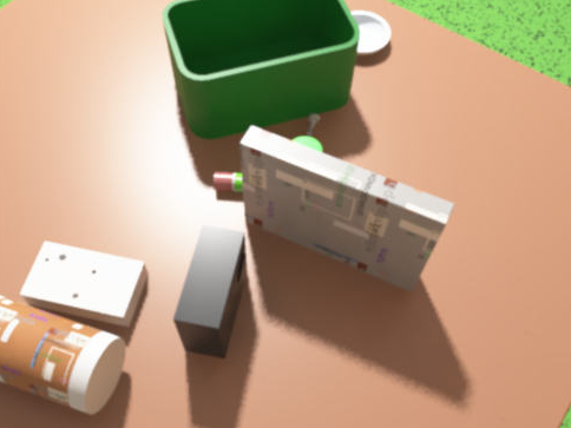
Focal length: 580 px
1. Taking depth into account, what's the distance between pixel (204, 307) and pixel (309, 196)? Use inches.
5.2 in
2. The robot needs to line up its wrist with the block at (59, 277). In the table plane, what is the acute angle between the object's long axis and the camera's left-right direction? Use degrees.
12 degrees
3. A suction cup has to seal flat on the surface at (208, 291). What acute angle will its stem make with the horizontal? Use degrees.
90 degrees
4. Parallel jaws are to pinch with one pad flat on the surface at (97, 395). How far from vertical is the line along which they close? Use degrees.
90 degrees
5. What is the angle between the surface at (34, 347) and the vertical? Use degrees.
83 degrees
